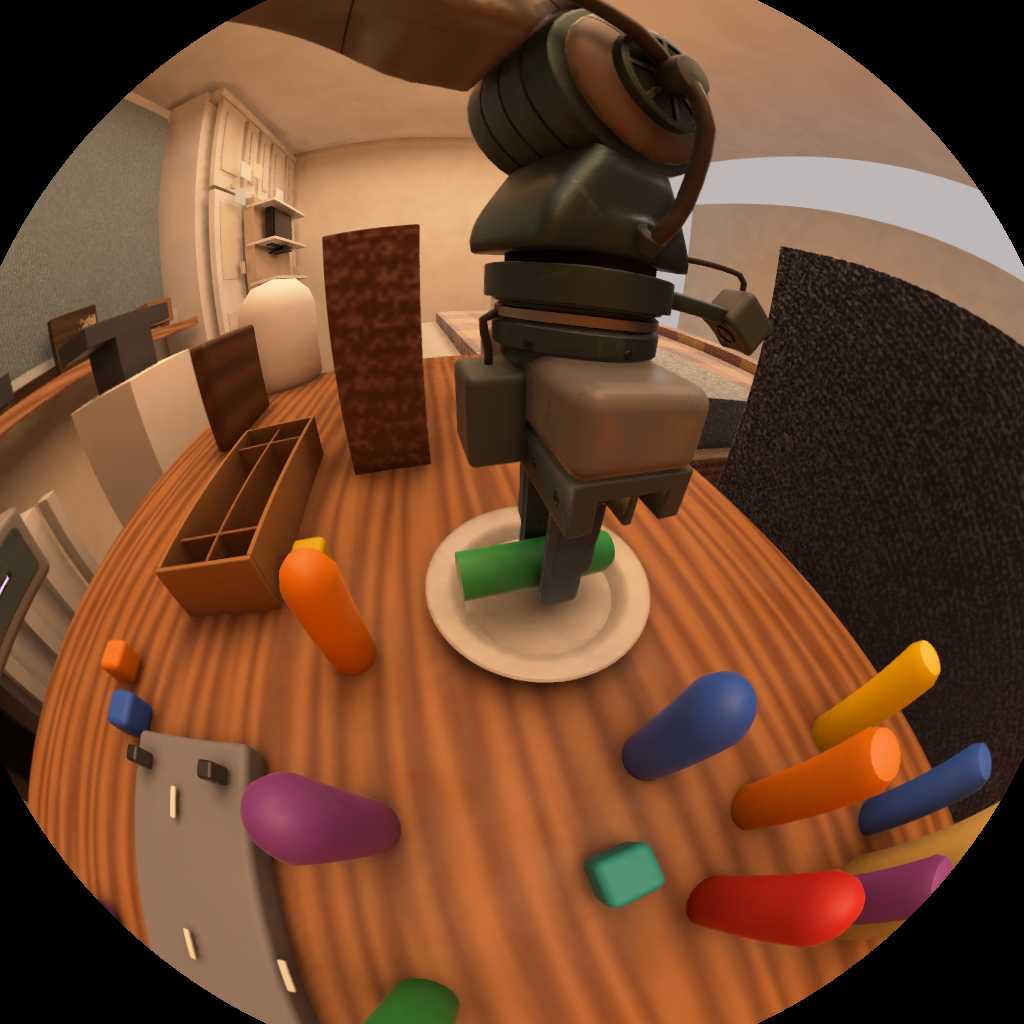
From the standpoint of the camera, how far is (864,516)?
0.19 meters

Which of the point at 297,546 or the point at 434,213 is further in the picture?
the point at 434,213

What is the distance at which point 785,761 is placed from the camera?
11.4 cm

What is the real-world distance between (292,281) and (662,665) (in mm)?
817

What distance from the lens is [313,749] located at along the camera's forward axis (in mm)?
125

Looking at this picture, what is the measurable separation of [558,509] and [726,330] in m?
0.12

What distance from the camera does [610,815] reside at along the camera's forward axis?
110 mm

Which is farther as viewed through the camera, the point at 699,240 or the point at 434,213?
the point at 699,240

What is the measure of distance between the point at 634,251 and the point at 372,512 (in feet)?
0.87

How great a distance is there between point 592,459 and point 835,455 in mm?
313

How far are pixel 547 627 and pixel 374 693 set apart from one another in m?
0.11

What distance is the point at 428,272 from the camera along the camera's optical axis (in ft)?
9.64

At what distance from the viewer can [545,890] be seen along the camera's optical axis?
8.1 cm

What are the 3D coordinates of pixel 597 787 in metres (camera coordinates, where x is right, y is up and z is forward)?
(0.041, -0.131, 0.122)

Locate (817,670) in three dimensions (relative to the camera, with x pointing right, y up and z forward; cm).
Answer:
(21.8, -11.3, 15.6)

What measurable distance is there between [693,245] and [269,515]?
608.4cm

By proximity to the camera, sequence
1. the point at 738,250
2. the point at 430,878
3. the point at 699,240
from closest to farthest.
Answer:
1. the point at 430,878
2. the point at 738,250
3. the point at 699,240

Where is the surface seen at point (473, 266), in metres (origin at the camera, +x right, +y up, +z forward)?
(-0.416, 2.652, 3.025)

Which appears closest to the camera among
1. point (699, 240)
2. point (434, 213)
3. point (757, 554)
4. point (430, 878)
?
point (430, 878)

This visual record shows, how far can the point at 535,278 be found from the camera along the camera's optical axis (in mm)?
82

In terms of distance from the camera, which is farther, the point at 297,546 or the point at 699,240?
the point at 699,240

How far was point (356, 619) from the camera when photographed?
15.1 cm

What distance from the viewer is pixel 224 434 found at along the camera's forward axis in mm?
347
